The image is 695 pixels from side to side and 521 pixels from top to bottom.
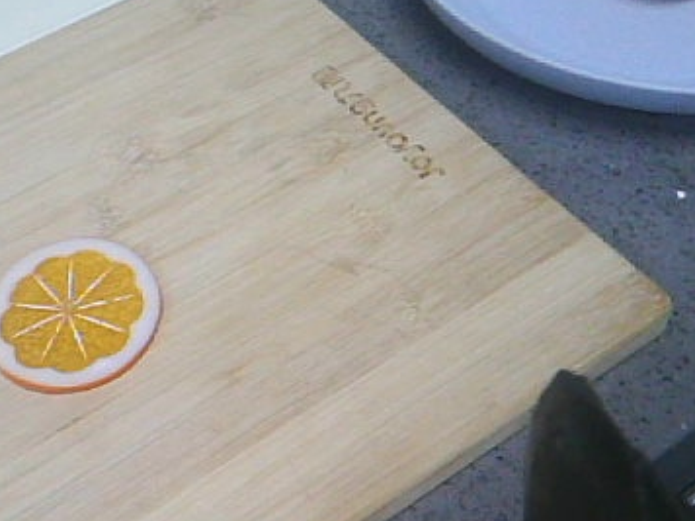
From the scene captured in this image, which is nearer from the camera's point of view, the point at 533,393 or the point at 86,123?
the point at 533,393

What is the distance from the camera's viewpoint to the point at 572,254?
0.319m

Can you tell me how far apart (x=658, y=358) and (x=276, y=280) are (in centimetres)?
12.2

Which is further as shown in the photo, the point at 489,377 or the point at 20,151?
the point at 20,151

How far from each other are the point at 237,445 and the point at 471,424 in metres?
0.068

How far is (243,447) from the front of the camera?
276 millimetres

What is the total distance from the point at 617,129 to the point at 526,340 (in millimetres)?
115

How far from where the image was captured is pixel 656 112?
380 millimetres

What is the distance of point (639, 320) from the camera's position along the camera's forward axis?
0.305m

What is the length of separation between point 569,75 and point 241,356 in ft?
0.516

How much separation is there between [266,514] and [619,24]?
25.4 centimetres

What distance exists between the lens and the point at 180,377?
0.289 m

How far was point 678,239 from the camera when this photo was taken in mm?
341

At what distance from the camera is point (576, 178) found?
1.181 feet

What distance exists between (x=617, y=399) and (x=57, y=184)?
20.1 cm

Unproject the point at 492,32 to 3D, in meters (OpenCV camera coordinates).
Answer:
(0.059, -0.093, 0.402)

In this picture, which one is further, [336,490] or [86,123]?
[86,123]

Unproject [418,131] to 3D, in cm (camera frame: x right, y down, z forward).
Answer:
(2.5, -4.7, 35.3)

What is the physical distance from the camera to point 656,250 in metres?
0.338

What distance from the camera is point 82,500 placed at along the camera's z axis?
26.4cm

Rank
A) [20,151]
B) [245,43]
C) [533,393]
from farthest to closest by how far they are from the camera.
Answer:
[245,43] > [20,151] > [533,393]

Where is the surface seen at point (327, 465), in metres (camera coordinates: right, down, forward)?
(-0.006, 0.059, 0.274)

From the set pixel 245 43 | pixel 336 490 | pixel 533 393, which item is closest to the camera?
pixel 336 490
